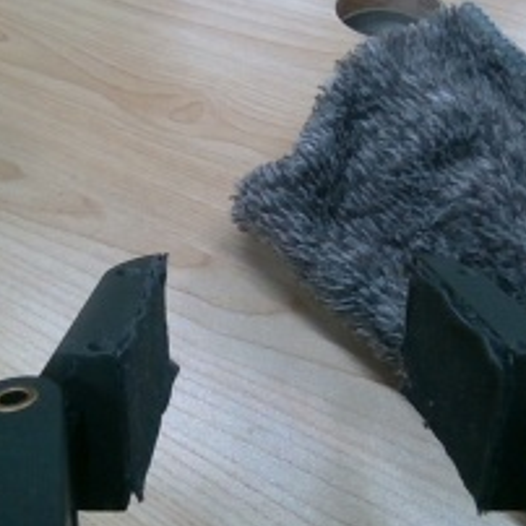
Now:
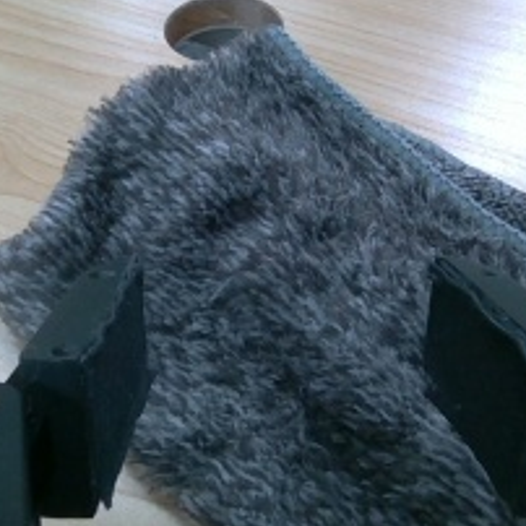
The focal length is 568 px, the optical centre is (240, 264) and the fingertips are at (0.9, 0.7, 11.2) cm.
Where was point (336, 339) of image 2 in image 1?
out of view
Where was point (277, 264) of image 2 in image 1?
[497, 192]
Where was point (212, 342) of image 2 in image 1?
[432, 257]
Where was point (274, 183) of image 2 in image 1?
[489, 129]
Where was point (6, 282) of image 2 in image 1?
[271, 196]
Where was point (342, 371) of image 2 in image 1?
out of view
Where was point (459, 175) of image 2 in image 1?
out of view
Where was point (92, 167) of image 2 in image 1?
[340, 108]
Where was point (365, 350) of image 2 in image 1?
out of view
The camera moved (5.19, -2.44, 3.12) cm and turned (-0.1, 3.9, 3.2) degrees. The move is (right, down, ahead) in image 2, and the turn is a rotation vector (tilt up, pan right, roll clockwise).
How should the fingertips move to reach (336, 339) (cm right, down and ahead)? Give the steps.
In image 1: out of view, so can't triangulate
Depth by eye: about 12.7 cm
Right of the camera = (x - centre x) * depth / focal length = (336 - 240) * 12.7 / 568 = 2.1 cm
Down from the camera = (y - centre y) * depth / focal length = (339 - 264) * 12.7 / 568 = 1.7 cm
Offset = (right, down, depth) - fingertips = (2.1, 1.7, 12.7) - (0.9, 0.7, 11.2) = (1.2, 1.0, 1.5) cm
Between the fingers? maybe
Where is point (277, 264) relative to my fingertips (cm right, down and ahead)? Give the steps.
In image 1: (497, 192)
Lens distortion: small
Corrected for the turn = (497, 192) rotated by (0.1, -3.9, -3.2) degrees = (448, 180)
Disparity in x = 448 - 277 = 171 px
Pixels from centre = 448 - 240 = 208 px
Depth = (focal length * move right - pixels from centre * move ahead) / disparity = (568 * 5.19 - 208 * 3.12) / 171 = (2947.92 - 648.96) / 171 = 2298.96 / 171 = 13.4 cm
Right of the camera = (x - centre x) * depth / focal length = (277 - 240) * 13.4 / 568 = 0.9 cm
Down from the camera = (y - centre y) * depth / focal length = (264 - 264) * 13.4 / 568 = 0.0 cm
Offset = (right, down, depth) - fingertips = (0.9, 0.0, 13.4) - (0.9, 0.7, 11.2) = (0.0, -0.7, 2.2) cm
Between the fingers? no
